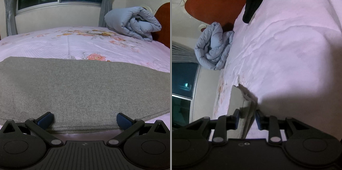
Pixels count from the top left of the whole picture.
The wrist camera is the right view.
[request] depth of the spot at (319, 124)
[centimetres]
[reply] about 7.0 centimetres
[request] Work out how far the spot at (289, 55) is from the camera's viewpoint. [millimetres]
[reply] about 118 millimetres
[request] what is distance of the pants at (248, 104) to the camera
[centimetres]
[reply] about 15.0 centimetres
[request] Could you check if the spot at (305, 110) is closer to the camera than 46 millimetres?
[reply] no
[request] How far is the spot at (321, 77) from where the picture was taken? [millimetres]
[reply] about 80 millimetres
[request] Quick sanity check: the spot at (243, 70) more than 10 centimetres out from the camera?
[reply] yes
